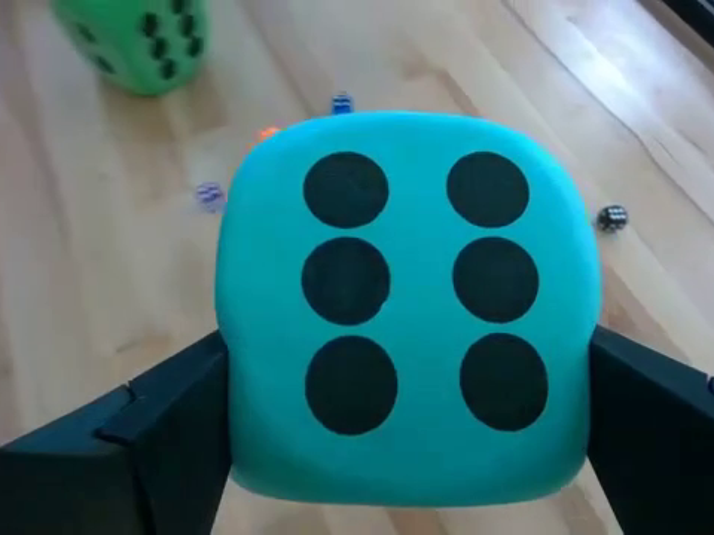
<question>How far away from the viewer does pixel 613,127 sit? I need it in inches.</question>
<answer>14.6 inches</answer>
<question>What is the distance between pixel 319,445 and pixel 198,269, measured point to point? I need it in inches.</question>
<answer>9.9 inches</answer>
<question>depth from camera for pixel 319,445
I need it in inches.</question>
<answer>3.3 inches</answer>
<question>farther from camera: pixel 198,269 or pixel 378,351?</question>
<answer>pixel 198,269</answer>
